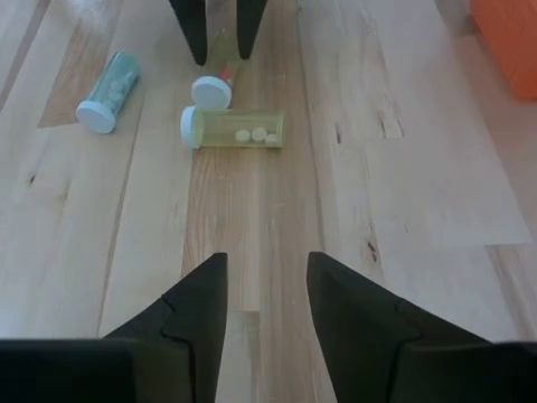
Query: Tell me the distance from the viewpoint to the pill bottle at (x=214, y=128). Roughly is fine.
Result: Roughly 9 inches.
